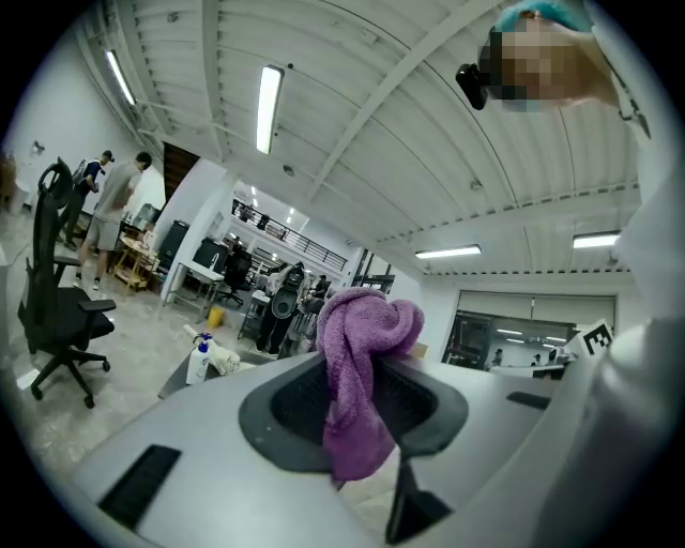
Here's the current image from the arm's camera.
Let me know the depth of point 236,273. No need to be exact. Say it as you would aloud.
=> three hundred eight centimetres
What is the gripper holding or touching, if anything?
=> A purple cloth.
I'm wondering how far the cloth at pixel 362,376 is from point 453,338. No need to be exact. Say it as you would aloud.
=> four hundred forty-two centimetres
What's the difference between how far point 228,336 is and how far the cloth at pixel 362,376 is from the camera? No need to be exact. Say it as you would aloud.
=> two hundred two centimetres
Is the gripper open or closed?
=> The gripper looks closed, with its jaws pinched together on something.
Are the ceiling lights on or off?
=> The ceiling lights are on.
